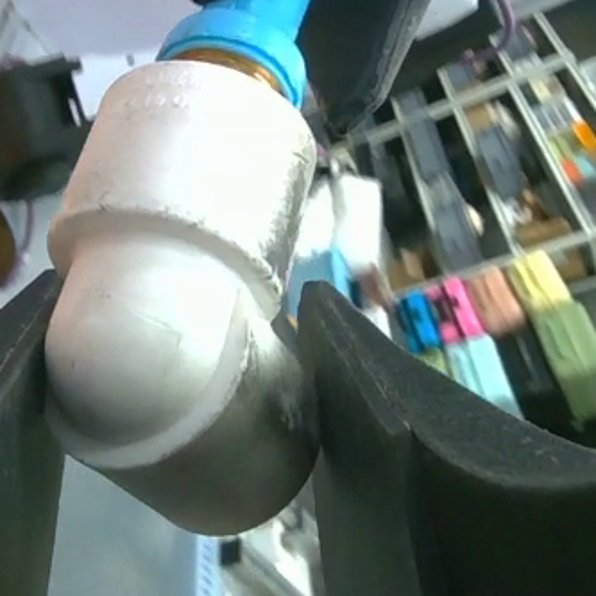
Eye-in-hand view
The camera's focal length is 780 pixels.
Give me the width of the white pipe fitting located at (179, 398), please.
31 mm.

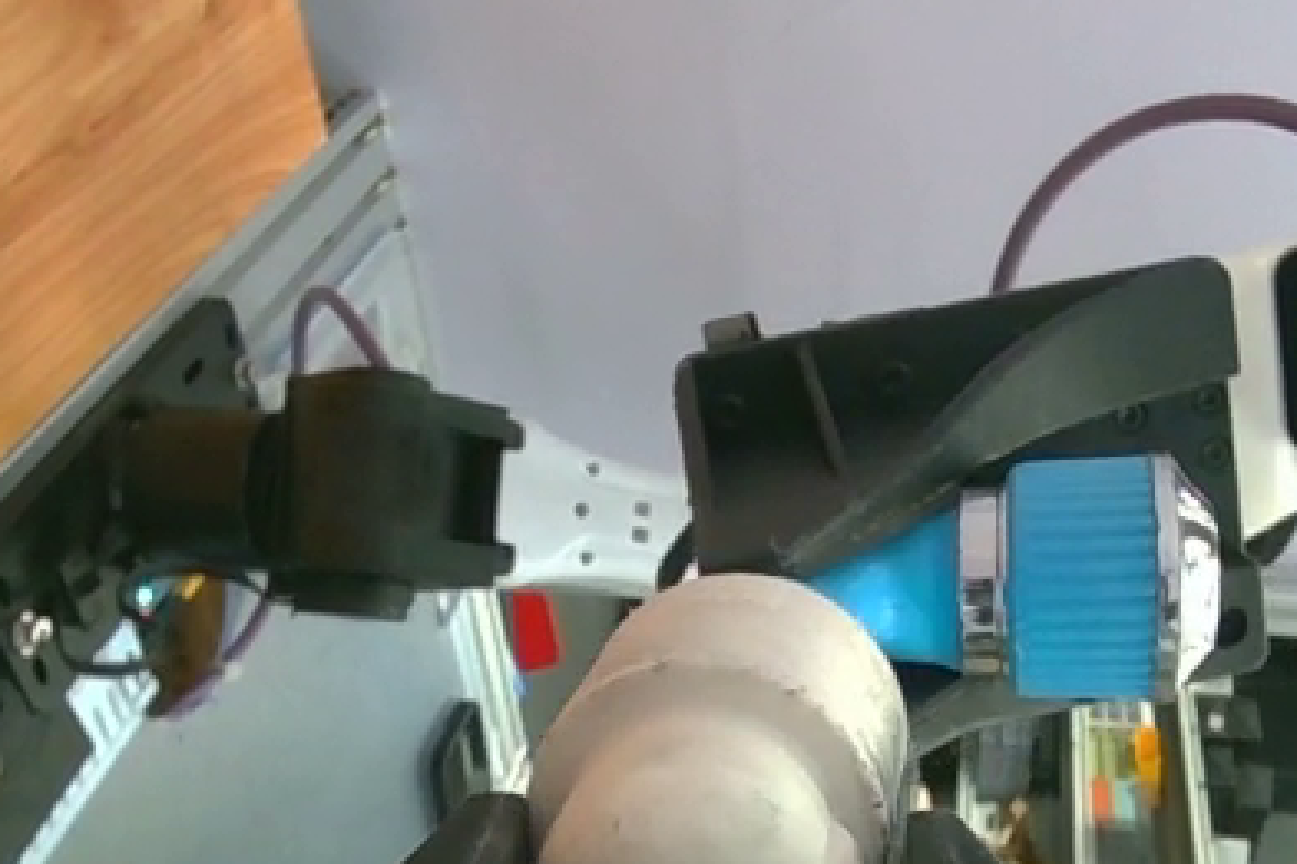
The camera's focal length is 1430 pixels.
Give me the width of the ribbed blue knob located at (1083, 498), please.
22 mm.

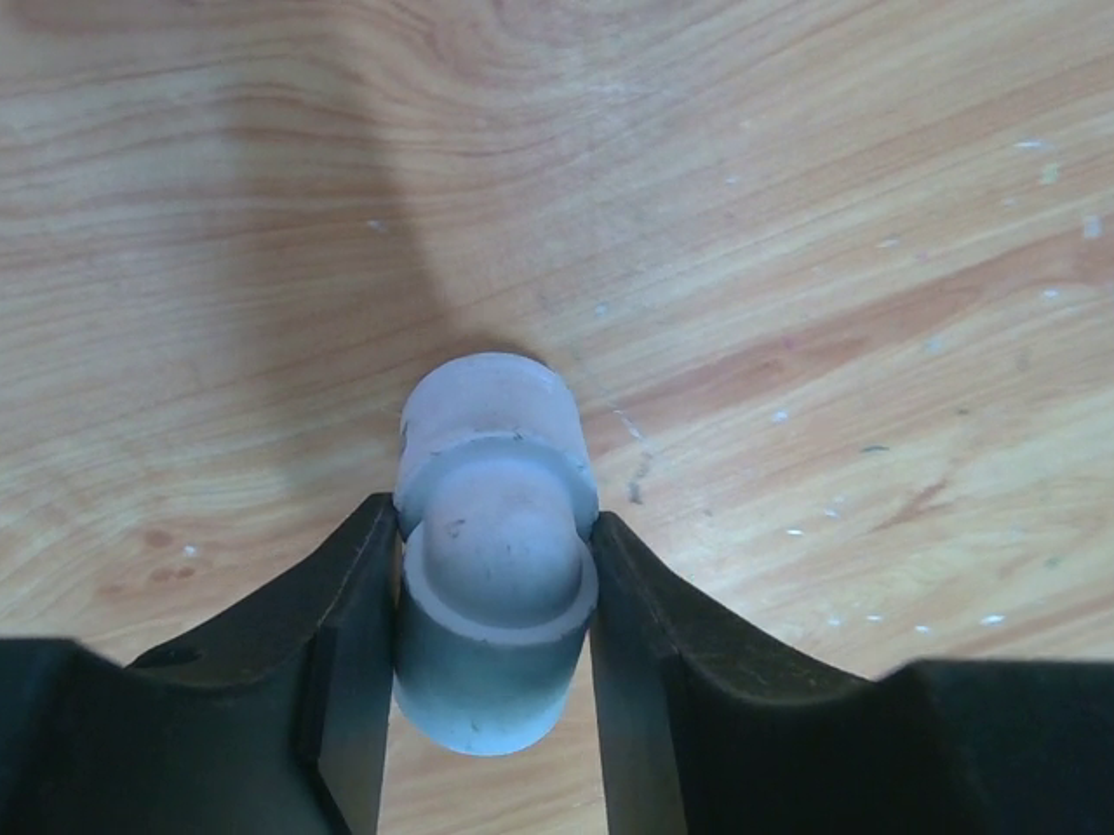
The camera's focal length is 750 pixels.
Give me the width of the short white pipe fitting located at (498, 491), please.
30 mm.

